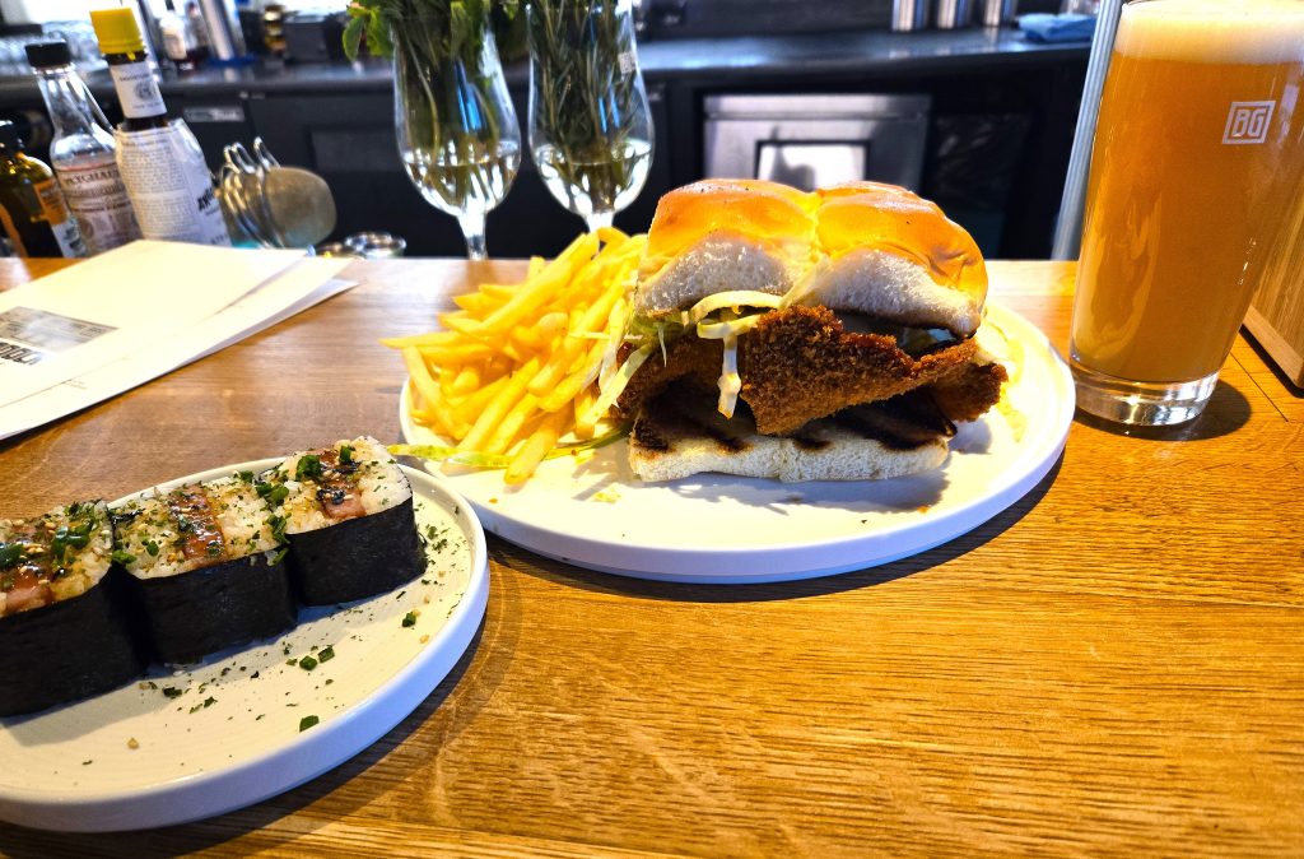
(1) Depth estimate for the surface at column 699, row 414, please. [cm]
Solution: The surface at column 699, row 414 sits about 40.5 centimetres away.
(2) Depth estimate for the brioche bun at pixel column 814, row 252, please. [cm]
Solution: The brioche bun at pixel column 814, row 252 sits about 37.6 centimetres away.
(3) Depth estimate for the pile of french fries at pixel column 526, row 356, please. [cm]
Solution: The pile of french fries at pixel column 526, row 356 sits about 44.8 centimetres away.
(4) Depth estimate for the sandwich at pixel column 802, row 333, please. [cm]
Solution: The sandwich at pixel column 802, row 333 sits about 36.3 centimetres away.
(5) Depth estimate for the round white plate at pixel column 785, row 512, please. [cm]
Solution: The round white plate at pixel column 785, row 512 sits about 36.5 centimetres away.
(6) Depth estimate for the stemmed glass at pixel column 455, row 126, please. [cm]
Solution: The stemmed glass at pixel column 455, row 126 sits about 58.3 centimetres away.
